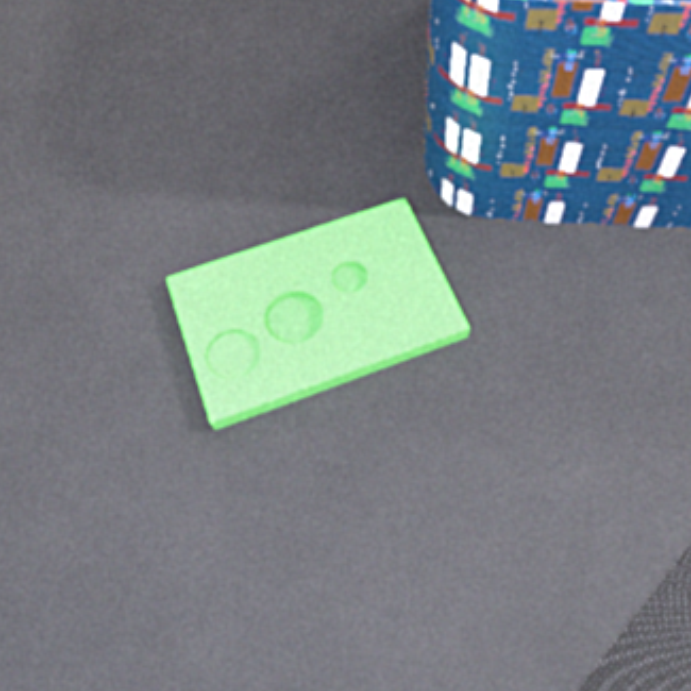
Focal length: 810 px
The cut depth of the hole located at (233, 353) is 0.2 inches.
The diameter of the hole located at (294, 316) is 1.5 inches.
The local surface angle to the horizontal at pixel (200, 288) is 0 deg.
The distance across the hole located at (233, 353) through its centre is 1.4 inches.
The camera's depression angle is 64 deg.
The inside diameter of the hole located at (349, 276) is 1.0 inches.
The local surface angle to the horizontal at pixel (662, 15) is 89 deg.
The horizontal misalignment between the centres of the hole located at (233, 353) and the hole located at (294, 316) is 1.8 inches.
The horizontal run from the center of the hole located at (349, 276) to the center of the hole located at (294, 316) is 1.9 inches.
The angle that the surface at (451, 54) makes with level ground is 90 deg.
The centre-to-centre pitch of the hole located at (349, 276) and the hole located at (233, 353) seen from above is 3.7 inches.
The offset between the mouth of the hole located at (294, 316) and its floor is 0.3 inches.
